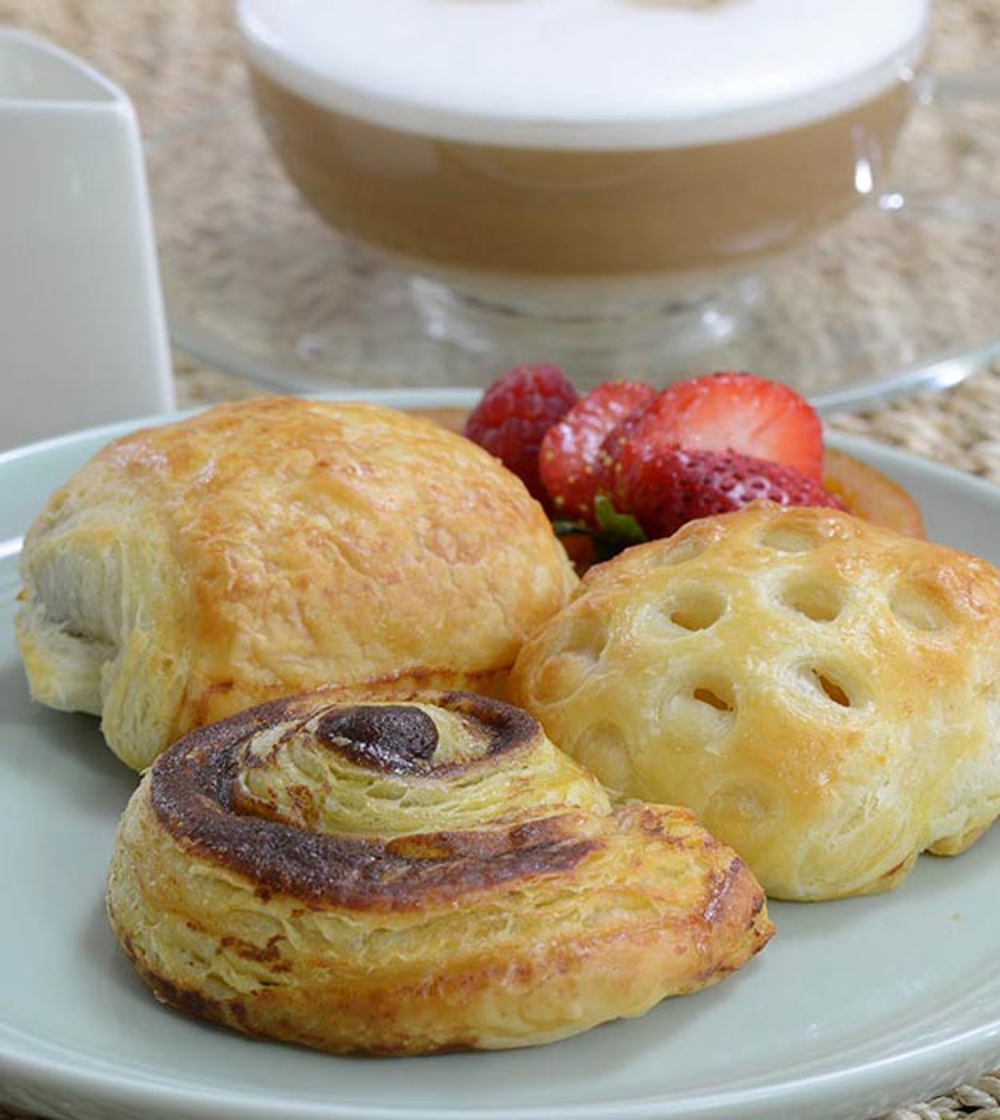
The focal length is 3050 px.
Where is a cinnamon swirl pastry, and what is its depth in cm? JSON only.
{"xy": [415, 879], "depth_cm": 34.7}
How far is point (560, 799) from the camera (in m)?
0.360
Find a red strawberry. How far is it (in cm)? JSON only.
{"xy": [706, 487], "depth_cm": 43.4}
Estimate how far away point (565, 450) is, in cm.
45.5
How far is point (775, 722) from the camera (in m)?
0.374
